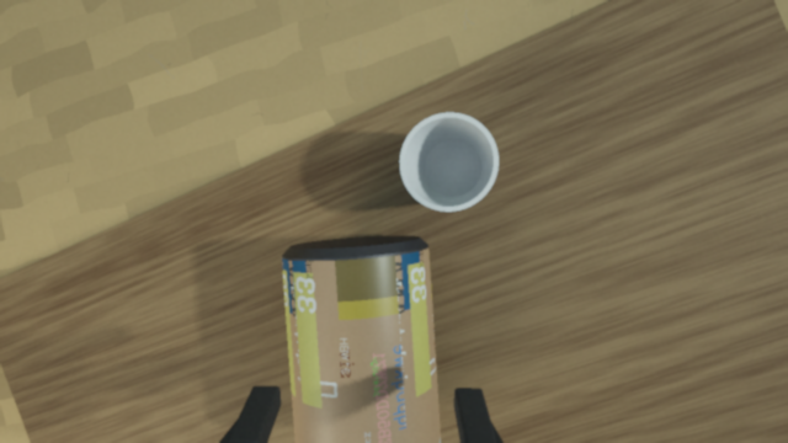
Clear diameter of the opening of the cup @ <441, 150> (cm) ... 4.1 cm
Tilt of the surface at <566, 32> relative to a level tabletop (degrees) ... 0°
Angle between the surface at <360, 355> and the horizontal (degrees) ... 13°
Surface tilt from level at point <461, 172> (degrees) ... 0°
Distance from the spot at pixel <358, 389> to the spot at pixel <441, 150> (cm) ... 13.1 cm
